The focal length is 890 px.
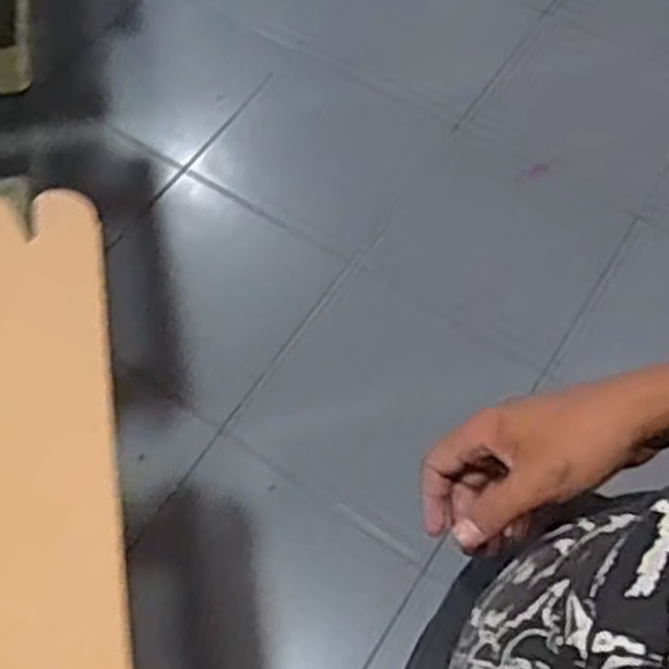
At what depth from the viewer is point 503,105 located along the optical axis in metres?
1.822

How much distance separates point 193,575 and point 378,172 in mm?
900

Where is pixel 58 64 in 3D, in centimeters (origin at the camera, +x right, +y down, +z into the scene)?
(-65.6, -64.3, 203.6)

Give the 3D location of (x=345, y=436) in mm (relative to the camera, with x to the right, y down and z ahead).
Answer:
(17, 172, 1542)

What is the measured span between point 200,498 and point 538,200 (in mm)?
934

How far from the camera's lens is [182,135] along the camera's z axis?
196.1 centimetres

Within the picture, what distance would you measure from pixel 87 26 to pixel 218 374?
1004 millimetres

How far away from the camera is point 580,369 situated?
1658mm

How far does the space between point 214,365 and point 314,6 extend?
0.954 m

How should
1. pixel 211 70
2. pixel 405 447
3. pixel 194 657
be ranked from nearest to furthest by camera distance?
1. pixel 194 657
2. pixel 405 447
3. pixel 211 70

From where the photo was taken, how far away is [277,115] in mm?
1844

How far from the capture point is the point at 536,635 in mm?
361

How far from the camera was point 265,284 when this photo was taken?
1.650m

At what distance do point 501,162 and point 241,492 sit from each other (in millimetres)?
865

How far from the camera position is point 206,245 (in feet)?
5.566

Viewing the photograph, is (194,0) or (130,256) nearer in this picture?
(130,256)

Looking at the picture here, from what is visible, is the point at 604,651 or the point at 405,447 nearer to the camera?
the point at 604,651

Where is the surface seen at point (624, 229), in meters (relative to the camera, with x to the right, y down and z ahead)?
(0.557, -0.206, 1.734)

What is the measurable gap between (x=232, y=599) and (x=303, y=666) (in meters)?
0.150

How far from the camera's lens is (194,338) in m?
1.577

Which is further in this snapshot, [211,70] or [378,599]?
[211,70]

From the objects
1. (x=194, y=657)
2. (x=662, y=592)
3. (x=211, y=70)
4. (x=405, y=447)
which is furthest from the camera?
(x=211, y=70)

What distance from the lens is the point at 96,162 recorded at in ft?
5.625
